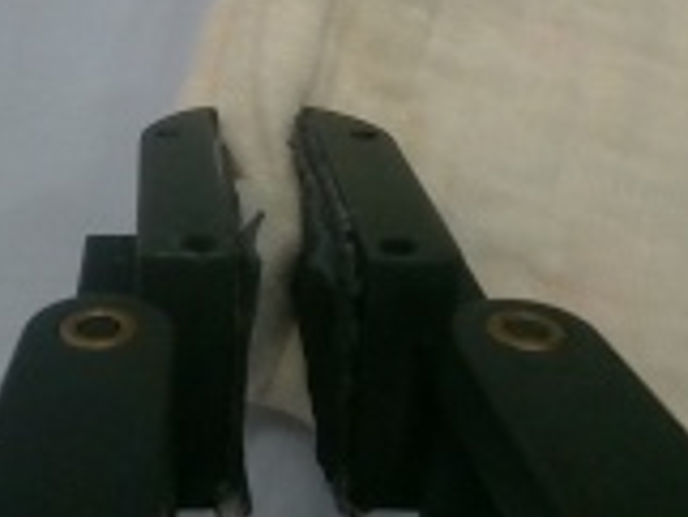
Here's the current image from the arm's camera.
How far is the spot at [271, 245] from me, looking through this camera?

About 4.0 inches from the camera.

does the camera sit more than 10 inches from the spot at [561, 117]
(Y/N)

N

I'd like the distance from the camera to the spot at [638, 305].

4.7 inches, roughly.

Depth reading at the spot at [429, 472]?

The spot at [429, 472] sits about 3.3 inches away.

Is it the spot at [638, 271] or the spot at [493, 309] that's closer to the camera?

It looks like the spot at [493, 309] is nearer.

